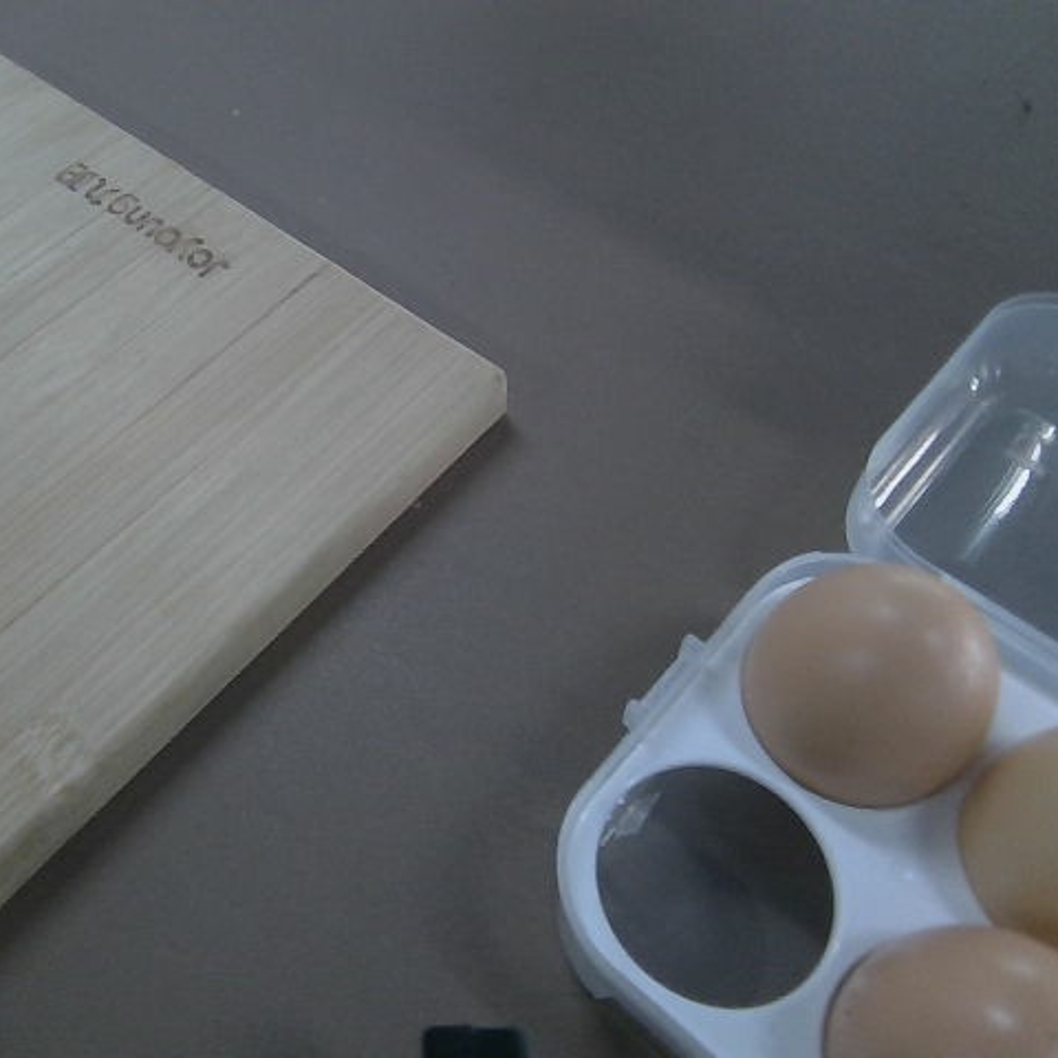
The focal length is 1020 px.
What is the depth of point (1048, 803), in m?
0.17
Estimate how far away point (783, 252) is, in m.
0.31
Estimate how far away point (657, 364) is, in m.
0.29
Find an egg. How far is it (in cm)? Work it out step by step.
Position in the image: (869, 677)
Edge pixels: (787, 772), (963, 595)
Span in pixels = √((963 - 787)² + (772 - 595)²) = 250 px
Real span ≈ 4.5 cm
Distance = focal length × real span / span in pixels = 1020 × 4.5 / 250 = 18.4 cm
